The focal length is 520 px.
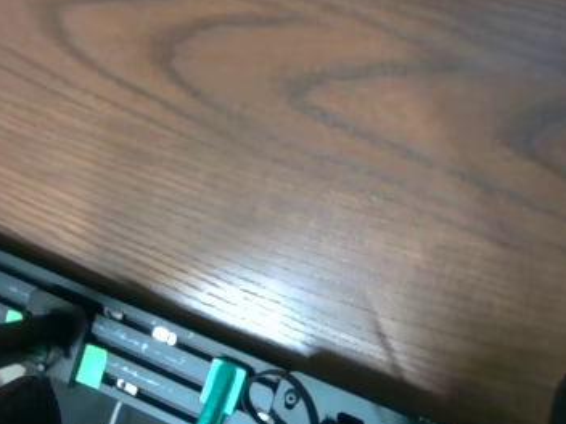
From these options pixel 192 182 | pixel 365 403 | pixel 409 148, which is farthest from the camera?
pixel 192 182

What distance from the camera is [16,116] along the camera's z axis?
382mm

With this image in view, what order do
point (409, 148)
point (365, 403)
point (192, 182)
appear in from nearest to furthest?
point (365, 403) < point (409, 148) < point (192, 182)

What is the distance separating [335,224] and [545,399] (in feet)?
0.51

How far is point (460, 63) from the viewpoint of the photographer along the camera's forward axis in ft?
1.02

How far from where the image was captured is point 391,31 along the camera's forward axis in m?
0.32

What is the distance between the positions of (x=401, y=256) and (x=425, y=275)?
0.02 m

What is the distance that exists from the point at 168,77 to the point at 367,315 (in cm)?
20.4

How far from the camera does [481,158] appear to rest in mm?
305

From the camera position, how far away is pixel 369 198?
0.32 m

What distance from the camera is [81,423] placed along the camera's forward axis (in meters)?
0.35

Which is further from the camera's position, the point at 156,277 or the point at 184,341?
the point at 156,277

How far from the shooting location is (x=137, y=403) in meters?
0.33

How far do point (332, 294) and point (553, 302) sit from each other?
12.8 centimetres

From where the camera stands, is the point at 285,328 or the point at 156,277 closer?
the point at 285,328

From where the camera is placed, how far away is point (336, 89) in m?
0.33

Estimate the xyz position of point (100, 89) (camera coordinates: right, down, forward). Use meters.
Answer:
(-0.126, -0.085, 0.367)

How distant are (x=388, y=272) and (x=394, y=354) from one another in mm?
49

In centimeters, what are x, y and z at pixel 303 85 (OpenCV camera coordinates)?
(1.3, -8.0, 33.3)

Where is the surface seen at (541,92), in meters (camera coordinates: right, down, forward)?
(0.151, -0.070, 0.299)

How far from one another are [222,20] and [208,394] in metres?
0.24

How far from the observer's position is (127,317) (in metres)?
0.33

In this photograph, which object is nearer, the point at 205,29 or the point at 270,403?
the point at 270,403
